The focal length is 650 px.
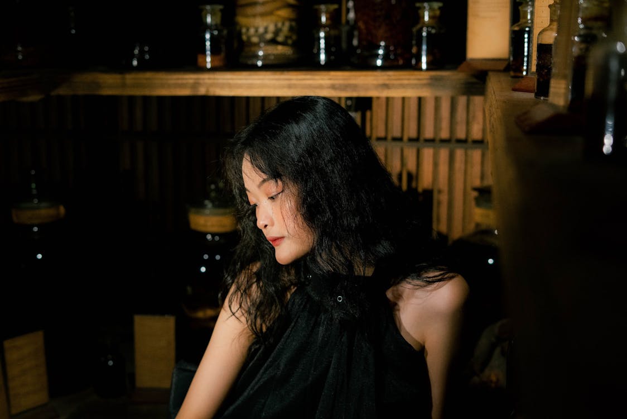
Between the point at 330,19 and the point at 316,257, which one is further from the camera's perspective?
the point at 330,19

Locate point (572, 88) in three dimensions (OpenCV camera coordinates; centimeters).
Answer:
(26, -12, 66)

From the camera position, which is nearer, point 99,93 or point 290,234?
point 290,234

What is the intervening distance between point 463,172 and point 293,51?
0.82 meters

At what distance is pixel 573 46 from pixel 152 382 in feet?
6.07

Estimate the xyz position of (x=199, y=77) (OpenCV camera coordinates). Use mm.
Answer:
(-335, -388, 1896)

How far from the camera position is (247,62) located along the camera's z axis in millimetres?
2010

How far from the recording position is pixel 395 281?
5.05 ft

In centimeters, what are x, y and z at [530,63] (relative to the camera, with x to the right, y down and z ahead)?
(43, -29, 128)

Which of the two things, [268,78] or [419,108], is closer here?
[268,78]

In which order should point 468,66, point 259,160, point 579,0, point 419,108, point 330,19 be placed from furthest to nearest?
point 419,108
point 330,19
point 468,66
point 259,160
point 579,0

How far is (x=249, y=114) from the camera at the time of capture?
103 inches

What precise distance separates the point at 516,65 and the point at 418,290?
1.79 ft

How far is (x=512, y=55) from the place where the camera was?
1385mm

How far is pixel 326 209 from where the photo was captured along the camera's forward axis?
1.45m

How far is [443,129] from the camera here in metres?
2.42

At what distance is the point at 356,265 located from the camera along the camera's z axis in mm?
1539

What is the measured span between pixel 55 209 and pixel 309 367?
1.11 metres

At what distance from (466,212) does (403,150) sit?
0.34 meters

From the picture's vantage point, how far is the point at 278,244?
1411mm

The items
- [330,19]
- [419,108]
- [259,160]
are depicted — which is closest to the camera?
[259,160]

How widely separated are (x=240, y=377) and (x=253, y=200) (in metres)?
0.51

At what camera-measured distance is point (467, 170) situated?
2.41 metres
